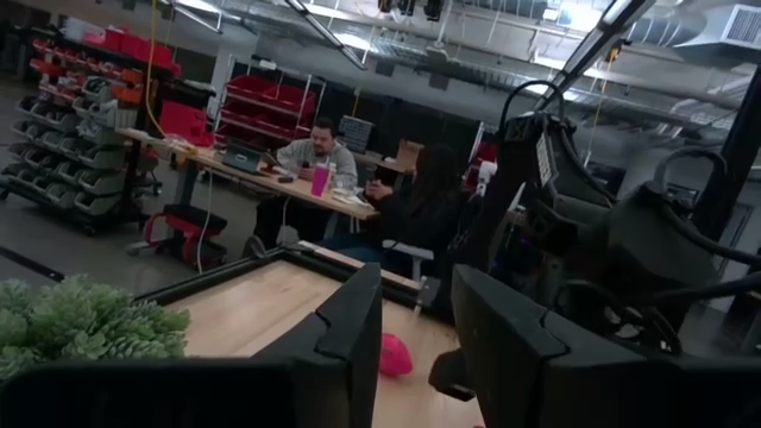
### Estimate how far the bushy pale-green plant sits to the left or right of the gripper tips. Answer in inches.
left by 7.6 inches

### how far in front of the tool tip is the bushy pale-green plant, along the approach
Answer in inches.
3.8 inches

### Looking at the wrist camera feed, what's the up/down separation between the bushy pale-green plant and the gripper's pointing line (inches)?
down by 3.2 inches

